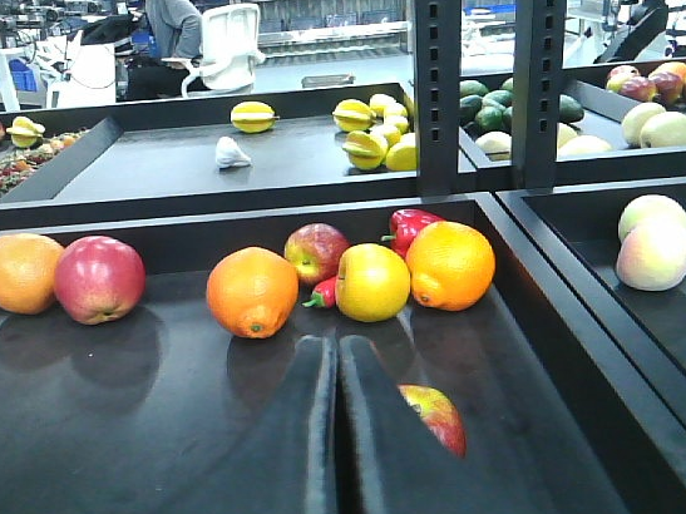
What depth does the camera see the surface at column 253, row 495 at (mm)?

Estimated at 68 mm.

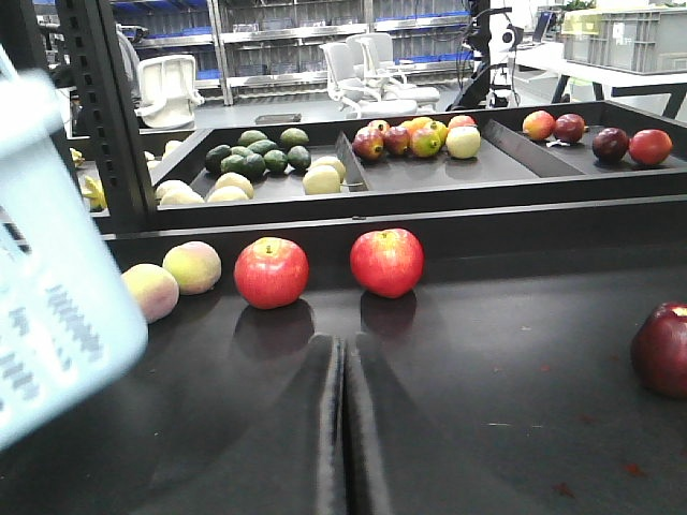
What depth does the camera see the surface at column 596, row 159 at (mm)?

Estimated at 1225 mm.

